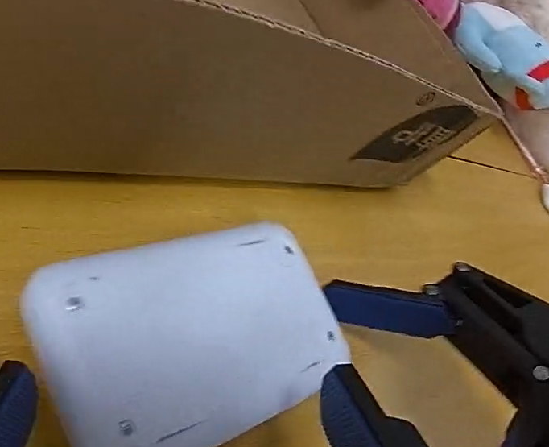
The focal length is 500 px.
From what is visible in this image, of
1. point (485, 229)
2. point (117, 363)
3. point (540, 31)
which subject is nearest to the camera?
point (117, 363)

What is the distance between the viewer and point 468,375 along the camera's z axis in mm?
274

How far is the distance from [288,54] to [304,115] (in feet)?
0.129

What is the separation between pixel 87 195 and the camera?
0.544ft

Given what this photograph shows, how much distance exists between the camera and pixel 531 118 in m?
0.606

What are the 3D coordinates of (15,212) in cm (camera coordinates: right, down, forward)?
(-8.3, -0.4, 14.5)

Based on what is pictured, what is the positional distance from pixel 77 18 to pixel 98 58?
16 mm

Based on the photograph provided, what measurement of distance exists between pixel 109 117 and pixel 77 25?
4.1 centimetres

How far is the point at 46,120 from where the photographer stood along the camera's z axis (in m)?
0.129

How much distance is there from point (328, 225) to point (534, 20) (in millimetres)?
557

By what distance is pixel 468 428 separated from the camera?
0.821 ft

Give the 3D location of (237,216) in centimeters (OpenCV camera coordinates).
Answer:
(-1.6, -0.3, 21.1)

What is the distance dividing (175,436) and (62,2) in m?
0.110

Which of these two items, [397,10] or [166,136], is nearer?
[166,136]

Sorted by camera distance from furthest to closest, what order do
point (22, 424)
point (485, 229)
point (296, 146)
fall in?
1. point (485, 229)
2. point (296, 146)
3. point (22, 424)

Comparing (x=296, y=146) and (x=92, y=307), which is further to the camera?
(x=296, y=146)

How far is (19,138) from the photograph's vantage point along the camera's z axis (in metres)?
0.130

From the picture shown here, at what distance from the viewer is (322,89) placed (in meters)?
0.167

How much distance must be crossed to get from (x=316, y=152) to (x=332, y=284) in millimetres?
57

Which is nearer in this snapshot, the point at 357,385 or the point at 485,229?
the point at 357,385

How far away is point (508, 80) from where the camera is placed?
52.6cm

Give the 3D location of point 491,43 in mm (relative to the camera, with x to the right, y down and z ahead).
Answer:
(274, -216, 539)

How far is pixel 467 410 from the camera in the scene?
0.845 ft
